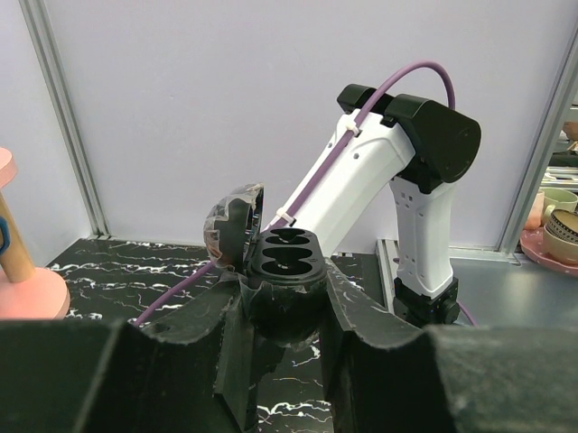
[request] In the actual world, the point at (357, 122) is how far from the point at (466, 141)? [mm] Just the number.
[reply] 108
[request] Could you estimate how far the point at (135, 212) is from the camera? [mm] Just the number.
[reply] 916
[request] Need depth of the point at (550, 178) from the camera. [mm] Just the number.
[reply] 1141
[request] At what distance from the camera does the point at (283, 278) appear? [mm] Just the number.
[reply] 109
